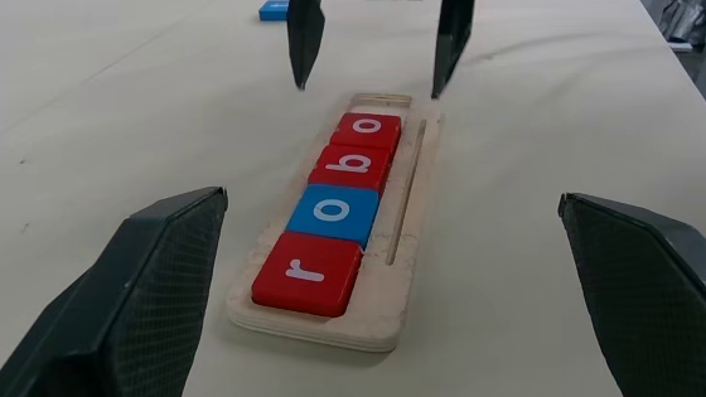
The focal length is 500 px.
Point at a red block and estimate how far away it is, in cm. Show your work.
Location: (306, 275)
Edge pixels: (264, 265), (353, 282)
Size in the image = √((353 − 264)² + (282 − 265)²) = 91 px
Physical size ≈ 3.0 cm
Depth = focal length × physical size ÷ size in the image = 500 × 3.0 ÷ 91 = 16.5 cm
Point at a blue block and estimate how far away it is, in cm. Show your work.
Location: (338, 212)
Edge pixels: (298, 203), (374, 220)
Size in the image = √((374 − 298)² + (220 − 203)²) = 78 px
Physical size ≈ 3.0 cm
Depth = focal length × physical size ÷ size in the image = 500 × 3.0 ÷ 78 = 19.2 cm
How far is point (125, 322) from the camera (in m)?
0.060
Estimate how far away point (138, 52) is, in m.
0.384
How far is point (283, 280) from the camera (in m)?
0.160
